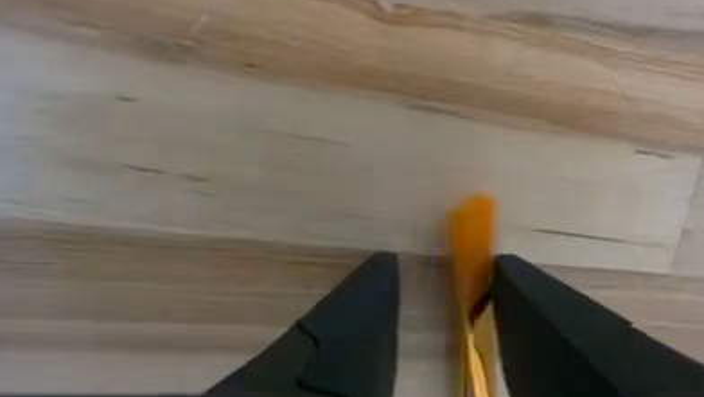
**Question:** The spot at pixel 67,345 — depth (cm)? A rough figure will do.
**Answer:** Looks like 11 centimetres.

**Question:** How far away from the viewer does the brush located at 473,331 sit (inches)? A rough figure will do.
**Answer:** Close to 4 inches.

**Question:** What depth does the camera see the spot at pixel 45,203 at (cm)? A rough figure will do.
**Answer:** Roughly 10 centimetres.

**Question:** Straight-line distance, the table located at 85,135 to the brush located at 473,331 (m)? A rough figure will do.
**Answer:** I'd say 0.07 metres.

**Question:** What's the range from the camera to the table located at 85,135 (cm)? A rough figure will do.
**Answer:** Looks like 9 centimetres.

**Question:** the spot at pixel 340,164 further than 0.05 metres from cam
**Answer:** yes

